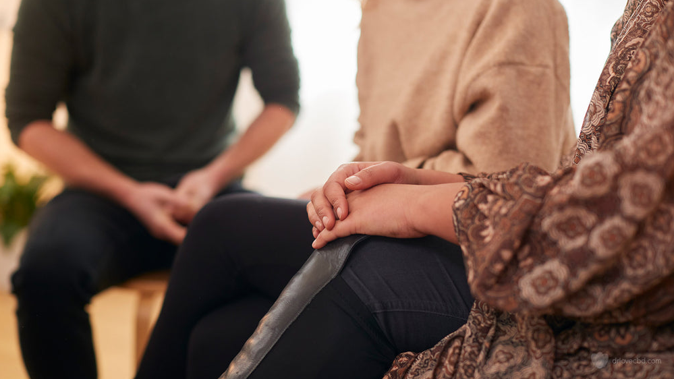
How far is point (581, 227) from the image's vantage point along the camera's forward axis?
0.38 m

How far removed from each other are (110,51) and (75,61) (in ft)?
0.28

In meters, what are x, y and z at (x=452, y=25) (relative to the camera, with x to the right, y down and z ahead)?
(0.18, -0.26, 0.77)

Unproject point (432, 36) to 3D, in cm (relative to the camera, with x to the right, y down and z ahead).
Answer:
(16, -25, 80)

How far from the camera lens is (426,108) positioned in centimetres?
80

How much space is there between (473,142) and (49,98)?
945 mm

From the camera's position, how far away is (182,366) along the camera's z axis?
0.68 metres

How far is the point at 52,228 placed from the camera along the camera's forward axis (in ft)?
3.09

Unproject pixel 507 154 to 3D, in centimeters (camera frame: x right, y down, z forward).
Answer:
(24, -5, 70)

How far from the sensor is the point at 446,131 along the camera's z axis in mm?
776

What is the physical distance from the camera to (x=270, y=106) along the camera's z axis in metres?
1.22

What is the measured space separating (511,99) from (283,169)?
0.97 m

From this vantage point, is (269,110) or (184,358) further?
(269,110)

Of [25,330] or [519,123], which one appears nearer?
[519,123]

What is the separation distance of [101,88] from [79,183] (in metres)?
0.23

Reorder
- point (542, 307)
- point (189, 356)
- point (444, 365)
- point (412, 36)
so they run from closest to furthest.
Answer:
point (542, 307) < point (444, 365) < point (189, 356) < point (412, 36)

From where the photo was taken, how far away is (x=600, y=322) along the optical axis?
0.44 metres

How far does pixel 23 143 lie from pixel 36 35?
24 cm

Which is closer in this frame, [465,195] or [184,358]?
[465,195]

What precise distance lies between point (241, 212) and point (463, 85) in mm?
376

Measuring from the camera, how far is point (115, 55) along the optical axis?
1.13 meters

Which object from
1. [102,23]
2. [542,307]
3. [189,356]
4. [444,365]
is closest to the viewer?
[542,307]

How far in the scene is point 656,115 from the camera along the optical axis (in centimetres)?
38
